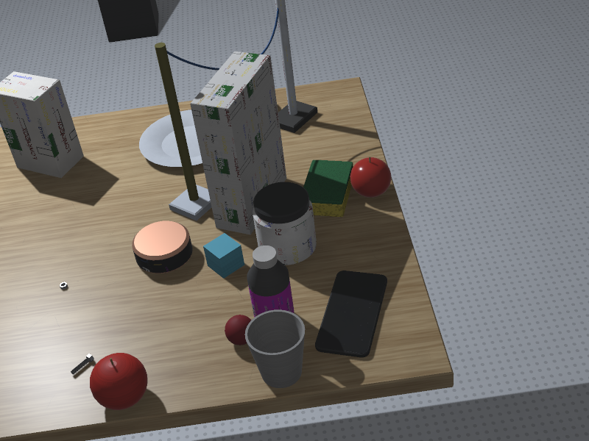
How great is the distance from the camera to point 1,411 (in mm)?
1093

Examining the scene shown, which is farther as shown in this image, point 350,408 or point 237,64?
point 350,408

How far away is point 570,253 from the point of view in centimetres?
223.0

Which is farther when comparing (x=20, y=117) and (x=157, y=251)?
(x=20, y=117)

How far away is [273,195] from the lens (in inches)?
48.02

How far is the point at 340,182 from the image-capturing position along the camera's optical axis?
132.9 cm

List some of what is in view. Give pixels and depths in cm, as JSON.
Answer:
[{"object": "block", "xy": [224, 255], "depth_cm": 121.7}, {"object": "jar", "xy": [285, 221], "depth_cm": 118.9}]

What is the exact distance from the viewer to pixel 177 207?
4.431ft

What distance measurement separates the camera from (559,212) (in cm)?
235.3

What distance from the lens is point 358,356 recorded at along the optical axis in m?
1.100

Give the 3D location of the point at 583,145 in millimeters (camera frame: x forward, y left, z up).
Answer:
(2567, -858, 222)

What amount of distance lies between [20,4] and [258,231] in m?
2.877

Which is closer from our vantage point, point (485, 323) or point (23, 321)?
point (23, 321)

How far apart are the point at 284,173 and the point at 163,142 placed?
0.823 feet

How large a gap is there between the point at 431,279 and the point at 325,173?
36.85 inches

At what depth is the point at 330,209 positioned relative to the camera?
1306 millimetres

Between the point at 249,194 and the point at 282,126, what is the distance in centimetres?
26.4

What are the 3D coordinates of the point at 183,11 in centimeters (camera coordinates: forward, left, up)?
(349.8, 44.8, 84.7)
